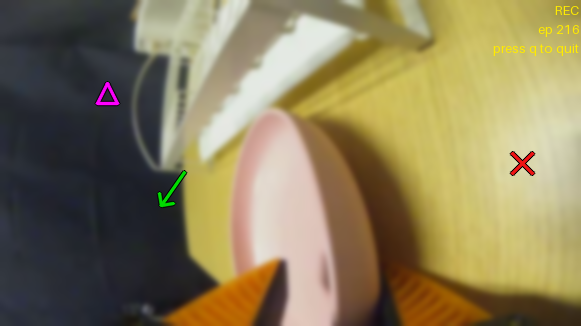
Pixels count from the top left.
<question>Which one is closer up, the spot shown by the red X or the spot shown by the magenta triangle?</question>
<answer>The spot shown by the red X</answer>
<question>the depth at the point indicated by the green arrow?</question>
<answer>About 96.7 cm</answer>
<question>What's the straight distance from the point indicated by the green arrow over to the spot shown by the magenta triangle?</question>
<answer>About 49.8 cm</answer>
